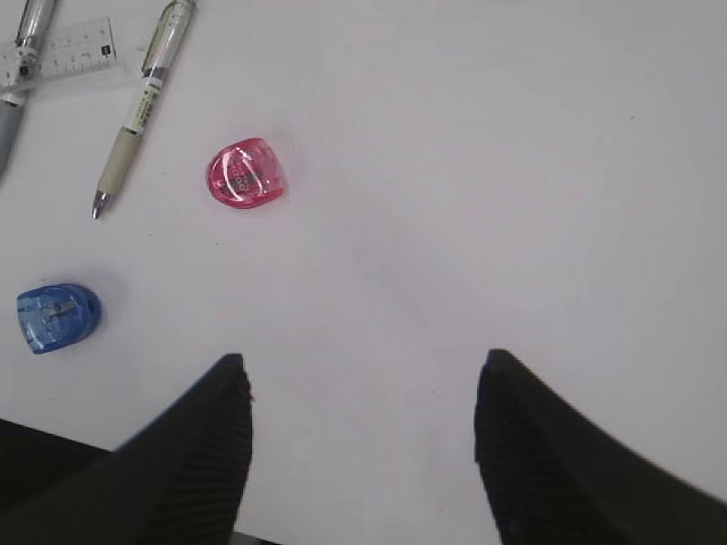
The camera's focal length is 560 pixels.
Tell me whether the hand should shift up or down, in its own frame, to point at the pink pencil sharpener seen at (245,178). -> Down
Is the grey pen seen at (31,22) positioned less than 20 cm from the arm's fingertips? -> No
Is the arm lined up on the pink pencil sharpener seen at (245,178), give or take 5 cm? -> No
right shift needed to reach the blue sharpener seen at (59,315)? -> No
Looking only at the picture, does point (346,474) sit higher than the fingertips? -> No
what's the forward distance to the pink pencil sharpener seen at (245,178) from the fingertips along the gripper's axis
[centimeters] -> 20.8 cm
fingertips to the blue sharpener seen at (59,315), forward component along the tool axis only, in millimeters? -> 176 mm
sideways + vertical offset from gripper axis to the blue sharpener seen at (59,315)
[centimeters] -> Left by 16.5 cm, down by 8.9 cm
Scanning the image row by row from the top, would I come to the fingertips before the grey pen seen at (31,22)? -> No
